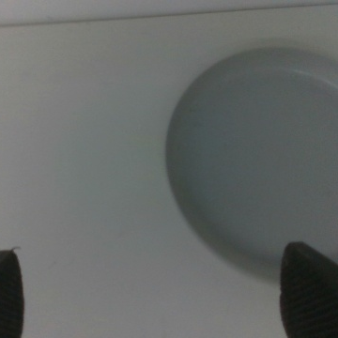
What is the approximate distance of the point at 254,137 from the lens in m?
0.353

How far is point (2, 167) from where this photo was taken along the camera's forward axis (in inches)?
13.06

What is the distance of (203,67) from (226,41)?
0.034 meters

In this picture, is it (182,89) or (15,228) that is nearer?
(15,228)

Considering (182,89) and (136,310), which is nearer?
(136,310)

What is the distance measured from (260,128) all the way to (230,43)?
0.087m

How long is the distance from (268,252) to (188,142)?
0.106 metres

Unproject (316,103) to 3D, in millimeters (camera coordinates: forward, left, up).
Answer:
(367, -123, 55)

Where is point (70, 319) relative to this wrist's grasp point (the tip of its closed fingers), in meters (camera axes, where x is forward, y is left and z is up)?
(0.177, 0.065, -0.077)

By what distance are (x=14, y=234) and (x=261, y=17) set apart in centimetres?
28.7

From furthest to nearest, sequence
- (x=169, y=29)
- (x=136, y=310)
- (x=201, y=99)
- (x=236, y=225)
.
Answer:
(x=169, y=29) > (x=201, y=99) > (x=236, y=225) > (x=136, y=310)

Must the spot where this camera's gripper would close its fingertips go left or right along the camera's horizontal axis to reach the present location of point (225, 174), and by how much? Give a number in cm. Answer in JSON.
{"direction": "right", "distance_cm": 4.8}

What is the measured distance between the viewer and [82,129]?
0.348 m

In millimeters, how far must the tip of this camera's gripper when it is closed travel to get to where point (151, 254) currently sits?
201

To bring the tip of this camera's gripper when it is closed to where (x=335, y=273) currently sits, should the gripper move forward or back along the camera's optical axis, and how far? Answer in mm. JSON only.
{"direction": "back", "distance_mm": 20}

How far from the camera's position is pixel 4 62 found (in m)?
0.365

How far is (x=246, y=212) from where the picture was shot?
1.084 ft

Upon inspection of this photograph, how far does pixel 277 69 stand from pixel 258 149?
7.6 centimetres

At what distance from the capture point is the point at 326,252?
1.062ft

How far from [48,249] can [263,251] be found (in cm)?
16.0

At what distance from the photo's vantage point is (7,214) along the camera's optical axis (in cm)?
31.9

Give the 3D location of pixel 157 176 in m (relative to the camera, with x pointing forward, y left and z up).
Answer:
(0.338, 0.009, -0.006)

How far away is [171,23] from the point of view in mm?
389

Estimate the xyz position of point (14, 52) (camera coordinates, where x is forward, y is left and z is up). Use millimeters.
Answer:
(369, 136, 103)

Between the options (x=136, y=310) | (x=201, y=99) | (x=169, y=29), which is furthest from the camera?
(x=169, y=29)

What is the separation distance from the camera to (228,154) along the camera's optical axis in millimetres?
346

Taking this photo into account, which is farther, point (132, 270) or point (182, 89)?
point (182, 89)
